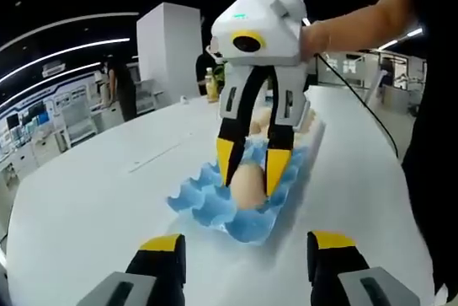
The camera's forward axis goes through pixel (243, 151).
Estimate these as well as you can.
(1) xyz of the tan egg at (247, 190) relative to the camera, in cm, axes x right, y down, z forward.
Solution: (0.5, 3.7, 16.8)
